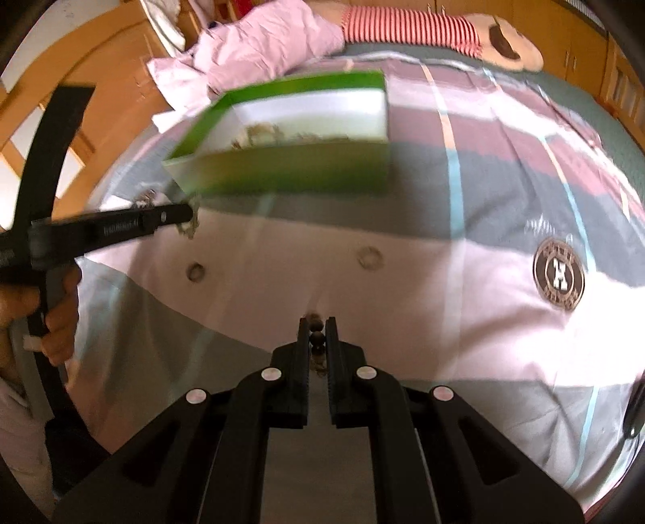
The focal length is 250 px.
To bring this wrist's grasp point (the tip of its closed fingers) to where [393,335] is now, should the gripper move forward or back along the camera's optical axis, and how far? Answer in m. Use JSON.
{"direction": "forward", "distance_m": 0.056}

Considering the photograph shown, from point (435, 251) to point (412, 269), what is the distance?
0.099 ft

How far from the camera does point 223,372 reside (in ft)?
0.633

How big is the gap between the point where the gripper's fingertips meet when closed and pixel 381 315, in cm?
8.4

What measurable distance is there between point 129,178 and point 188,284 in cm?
36.0

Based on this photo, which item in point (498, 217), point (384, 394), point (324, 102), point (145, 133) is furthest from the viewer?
point (145, 133)

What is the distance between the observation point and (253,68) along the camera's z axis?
469 millimetres

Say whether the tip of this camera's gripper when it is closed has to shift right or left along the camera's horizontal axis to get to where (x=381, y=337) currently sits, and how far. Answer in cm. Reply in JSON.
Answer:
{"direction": "right", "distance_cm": 4.8}

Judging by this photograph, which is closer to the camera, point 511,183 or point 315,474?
point 315,474

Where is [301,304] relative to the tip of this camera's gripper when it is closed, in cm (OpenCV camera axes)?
(-1.6, 0.0, 8.4)

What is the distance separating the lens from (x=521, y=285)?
17.6cm

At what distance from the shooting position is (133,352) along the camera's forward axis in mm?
214

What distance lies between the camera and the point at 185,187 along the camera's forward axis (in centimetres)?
29.6

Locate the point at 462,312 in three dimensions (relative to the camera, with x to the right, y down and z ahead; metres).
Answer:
(0.120, 0.042, 0.181)

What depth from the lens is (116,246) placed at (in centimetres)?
31.1

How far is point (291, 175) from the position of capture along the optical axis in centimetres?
25.6

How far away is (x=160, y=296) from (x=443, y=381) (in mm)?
298

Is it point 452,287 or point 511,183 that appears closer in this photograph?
point 452,287

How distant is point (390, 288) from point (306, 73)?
0.590 metres

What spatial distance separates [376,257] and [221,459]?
0.663 ft

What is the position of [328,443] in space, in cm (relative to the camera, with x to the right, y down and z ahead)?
(0.7, 13.7, 15.1)

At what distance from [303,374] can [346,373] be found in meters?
0.015

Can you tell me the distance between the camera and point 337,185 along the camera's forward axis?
10.11 inches

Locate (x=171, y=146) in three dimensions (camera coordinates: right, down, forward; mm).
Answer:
(-303, -238, 406)

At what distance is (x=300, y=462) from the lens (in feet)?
0.478

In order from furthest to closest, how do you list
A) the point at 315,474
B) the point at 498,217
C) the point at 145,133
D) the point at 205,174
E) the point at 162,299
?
1. the point at 145,133
2. the point at 205,174
3. the point at 162,299
4. the point at 498,217
5. the point at 315,474

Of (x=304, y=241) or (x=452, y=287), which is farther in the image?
(x=304, y=241)
